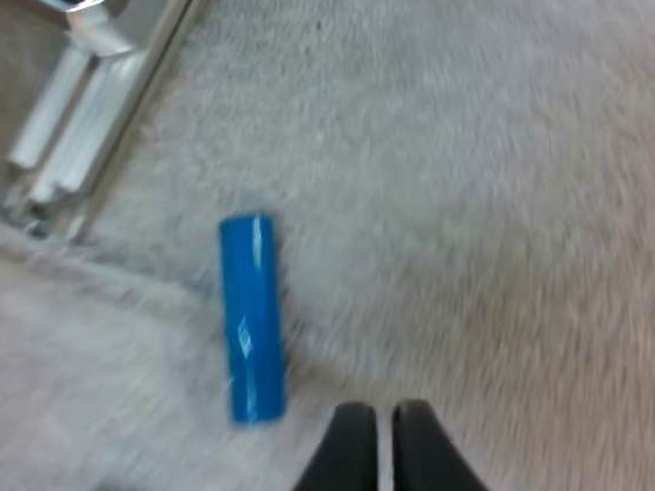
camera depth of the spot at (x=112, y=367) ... 24cm
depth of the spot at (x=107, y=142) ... 22cm
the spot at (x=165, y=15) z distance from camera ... 22cm
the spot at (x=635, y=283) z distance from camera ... 24cm
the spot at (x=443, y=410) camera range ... 24cm
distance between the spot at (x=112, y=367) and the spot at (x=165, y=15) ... 12cm
